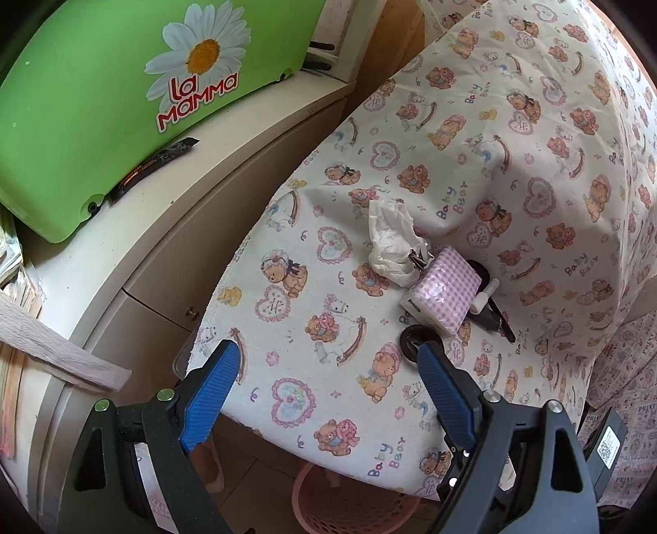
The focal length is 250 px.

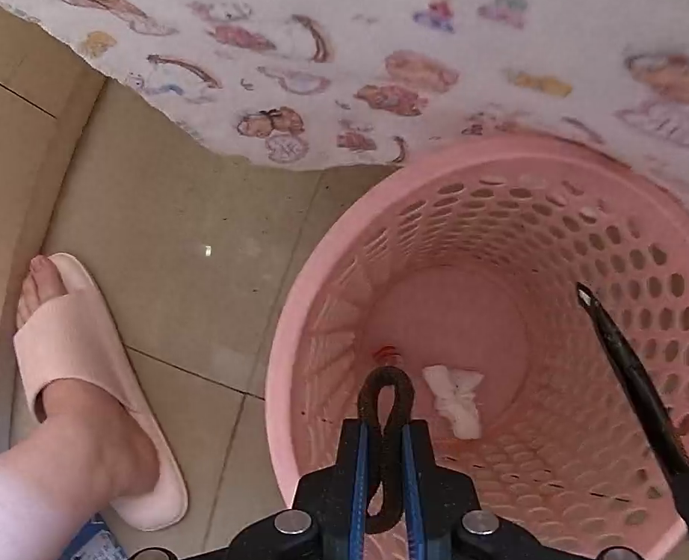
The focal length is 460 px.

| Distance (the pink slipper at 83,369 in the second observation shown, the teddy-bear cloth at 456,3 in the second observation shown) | 368mm. |
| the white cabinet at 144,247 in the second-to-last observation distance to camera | 171mm. |
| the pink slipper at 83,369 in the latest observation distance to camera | 330mm. |
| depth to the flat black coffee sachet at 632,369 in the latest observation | 128mm. |
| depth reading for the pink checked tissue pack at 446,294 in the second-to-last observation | 193mm. |
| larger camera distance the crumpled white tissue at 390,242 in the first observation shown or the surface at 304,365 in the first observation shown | The crumpled white tissue at 390,242 in the first observation shown. |
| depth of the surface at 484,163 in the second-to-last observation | 163mm. |
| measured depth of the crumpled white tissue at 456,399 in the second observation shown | 382mm. |
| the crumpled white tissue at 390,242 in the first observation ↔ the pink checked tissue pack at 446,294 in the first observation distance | 64mm. |
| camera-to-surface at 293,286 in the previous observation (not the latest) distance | 197mm. |
